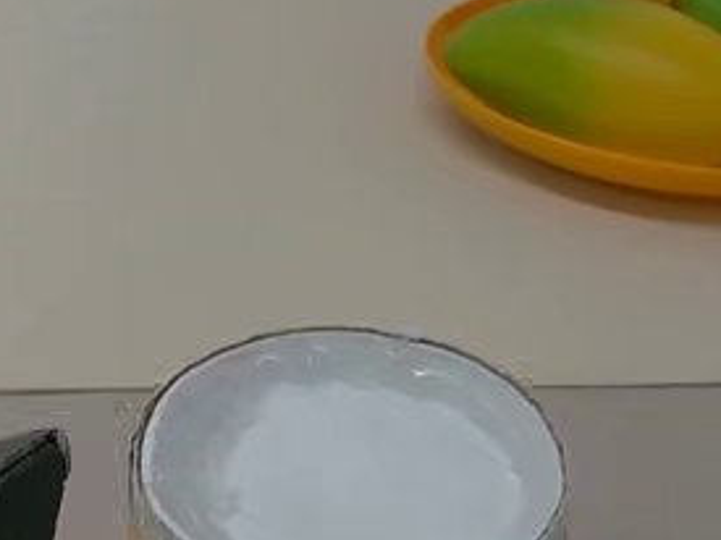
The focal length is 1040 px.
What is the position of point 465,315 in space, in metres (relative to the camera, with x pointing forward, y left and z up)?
(0.300, -0.030, -0.014)

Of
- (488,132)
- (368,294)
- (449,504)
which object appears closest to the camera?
(449,504)

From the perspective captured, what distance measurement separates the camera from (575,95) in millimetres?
361

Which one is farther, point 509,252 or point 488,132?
point 488,132

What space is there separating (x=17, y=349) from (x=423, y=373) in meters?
0.170

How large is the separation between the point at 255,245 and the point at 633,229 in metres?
0.125

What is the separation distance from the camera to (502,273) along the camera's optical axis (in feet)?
1.056

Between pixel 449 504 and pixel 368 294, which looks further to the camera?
pixel 368 294

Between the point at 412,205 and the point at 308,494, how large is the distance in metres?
0.244

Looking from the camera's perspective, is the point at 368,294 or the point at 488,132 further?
the point at 488,132

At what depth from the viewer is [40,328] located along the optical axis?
0.285 meters

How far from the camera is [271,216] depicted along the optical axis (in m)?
0.347

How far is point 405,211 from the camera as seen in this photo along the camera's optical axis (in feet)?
1.157

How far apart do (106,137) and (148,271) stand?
0.099m

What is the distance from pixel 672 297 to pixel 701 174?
0.171ft

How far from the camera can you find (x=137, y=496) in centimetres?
11.9

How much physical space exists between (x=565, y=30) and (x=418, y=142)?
66mm

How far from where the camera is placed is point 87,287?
0.303 m

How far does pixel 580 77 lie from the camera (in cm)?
36.1

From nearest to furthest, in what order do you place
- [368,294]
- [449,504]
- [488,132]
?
[449,504] → [368,294] → [488,132]

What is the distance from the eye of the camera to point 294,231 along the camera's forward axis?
337 mm

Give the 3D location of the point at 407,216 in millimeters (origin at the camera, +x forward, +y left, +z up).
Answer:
(351, -15, 17)

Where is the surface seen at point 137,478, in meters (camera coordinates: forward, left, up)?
(0.120, 0.026, -0.025)
